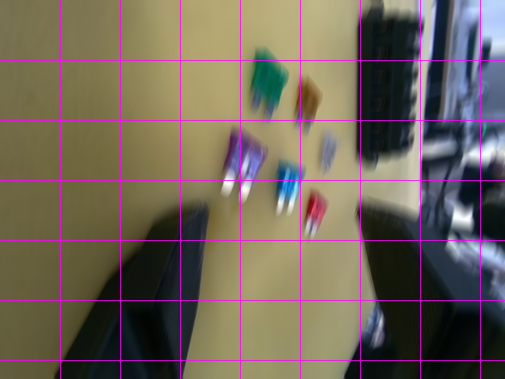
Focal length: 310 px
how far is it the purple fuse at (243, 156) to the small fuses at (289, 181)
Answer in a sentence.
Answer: A string stretched from the purple fuse at (243, 156) to the small fuses at (289, 181) would measure 3.5 cm.
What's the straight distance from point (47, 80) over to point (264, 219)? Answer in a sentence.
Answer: Between point (47, 80) and point (264, 219), the distance is 8.8 cm.
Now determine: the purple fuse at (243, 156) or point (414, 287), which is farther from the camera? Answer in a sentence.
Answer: Of the purple fuse at (243, 156) and point (414, 287), the one sitting further away is the purple fuse at (243, 156).
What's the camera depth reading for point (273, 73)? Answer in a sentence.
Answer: As far as I can tell, point (273, 73) is 11.8 cm from the camera.
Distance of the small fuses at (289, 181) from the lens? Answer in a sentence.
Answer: The z-distance from the camera to the small fuses at (289, 181) is 13.7 cm.
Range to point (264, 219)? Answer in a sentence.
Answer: The camera is separated from point (264, 219) by 12.9 cm.
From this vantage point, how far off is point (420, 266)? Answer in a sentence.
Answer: The distance from the camera to point (420, 266) is 6.3 cm.
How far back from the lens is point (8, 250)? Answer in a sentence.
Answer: Point (8, 250) sits 6.0 cm from the camera.
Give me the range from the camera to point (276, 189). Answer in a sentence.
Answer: From where the picture was taken, point (276, 189) is about 13.5 cm away.
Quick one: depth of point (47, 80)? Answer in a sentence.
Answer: As far as I can tell, point (47, 80) is 6.2 cm from the camera.
